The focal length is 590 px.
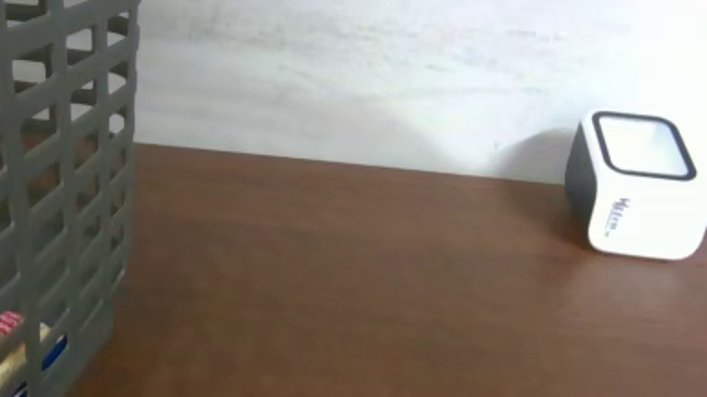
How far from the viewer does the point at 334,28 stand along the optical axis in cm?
58.5

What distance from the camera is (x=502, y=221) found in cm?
56.0

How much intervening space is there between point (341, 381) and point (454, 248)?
0.634 feet

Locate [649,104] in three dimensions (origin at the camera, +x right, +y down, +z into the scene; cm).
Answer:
(28.6, -9.0, 61.3)

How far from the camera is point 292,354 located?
364 millimetres

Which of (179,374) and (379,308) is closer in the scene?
(179,374)

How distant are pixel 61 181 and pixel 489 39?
449 millimetres

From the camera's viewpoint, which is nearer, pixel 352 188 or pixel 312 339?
pixel 312 339

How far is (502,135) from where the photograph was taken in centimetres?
63.0

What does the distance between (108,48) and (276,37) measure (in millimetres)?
332

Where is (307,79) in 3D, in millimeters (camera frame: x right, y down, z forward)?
(-49, -121, 607)

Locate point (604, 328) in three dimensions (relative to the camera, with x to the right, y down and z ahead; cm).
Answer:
(17.3, 9.1, 42.6)

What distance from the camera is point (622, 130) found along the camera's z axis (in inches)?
21.87

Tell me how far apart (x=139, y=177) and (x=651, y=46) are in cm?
50.0

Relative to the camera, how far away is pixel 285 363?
1.165 ft

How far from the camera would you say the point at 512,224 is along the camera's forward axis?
55.5cm

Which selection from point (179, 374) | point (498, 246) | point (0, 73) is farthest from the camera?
point (498, 246)

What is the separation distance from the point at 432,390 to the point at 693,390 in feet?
0.536

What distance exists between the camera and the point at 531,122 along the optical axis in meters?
0.624

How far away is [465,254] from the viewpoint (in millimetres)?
498

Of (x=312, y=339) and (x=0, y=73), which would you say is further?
(x=312, y=339)

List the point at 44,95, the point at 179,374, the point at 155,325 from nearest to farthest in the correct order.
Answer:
1. the point at 44,95
2. the point at 179,374
3. the point at 155,325

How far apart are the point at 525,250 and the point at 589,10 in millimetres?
235
